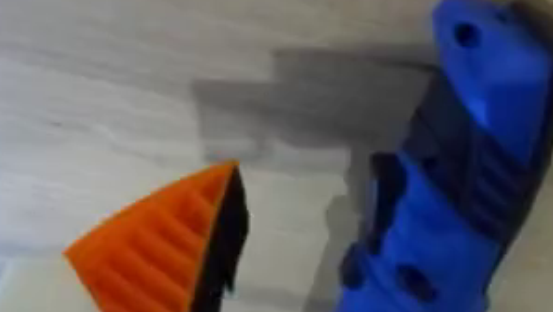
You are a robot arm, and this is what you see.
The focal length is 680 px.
camera-to-screwdriver at (435, 234) distance - 0.212 meters.
depth reading for point (28, 175) - 0.269 meters.
point (164, 21) camera range - 0.231 meters.
point (0, 162) camera depth - 0.267 meters.
farther item, point (392, 227) vs point (0, 221) - Point (0, 221).
point (102, 162) depth (from camera) - 0.261 meters.
estimated depth of point (141, 186) - 0.264 meters.
